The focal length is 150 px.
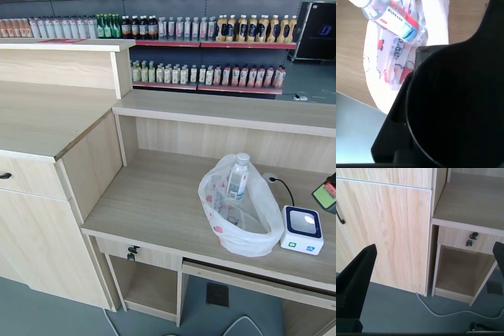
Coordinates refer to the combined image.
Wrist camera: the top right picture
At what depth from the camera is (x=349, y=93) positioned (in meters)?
0.527

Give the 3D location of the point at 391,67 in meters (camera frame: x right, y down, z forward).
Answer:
(-0.076, -0.047, 0.420)

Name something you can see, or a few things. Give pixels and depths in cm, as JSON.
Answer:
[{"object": "bag", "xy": [386, 65], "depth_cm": 41.8}]

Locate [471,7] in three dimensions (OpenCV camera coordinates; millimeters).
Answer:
(120, -179, 345)

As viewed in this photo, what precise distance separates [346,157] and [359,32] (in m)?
1.373

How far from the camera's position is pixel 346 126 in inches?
60.05

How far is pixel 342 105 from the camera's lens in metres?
1.599

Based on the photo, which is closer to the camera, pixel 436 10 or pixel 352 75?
pixel 436 10

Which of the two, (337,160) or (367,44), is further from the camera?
(337,160)

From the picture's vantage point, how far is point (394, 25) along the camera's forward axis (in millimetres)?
308

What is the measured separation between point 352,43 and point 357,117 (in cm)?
108.2

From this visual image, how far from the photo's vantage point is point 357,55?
528 mm

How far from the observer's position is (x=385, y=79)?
0.414 metres

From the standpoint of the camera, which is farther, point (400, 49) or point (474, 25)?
point (400, 49)

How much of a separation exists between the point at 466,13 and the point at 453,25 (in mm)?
37

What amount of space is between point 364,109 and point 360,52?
40.41 inches

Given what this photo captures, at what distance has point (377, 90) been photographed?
0.352m

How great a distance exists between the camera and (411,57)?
0.408 m
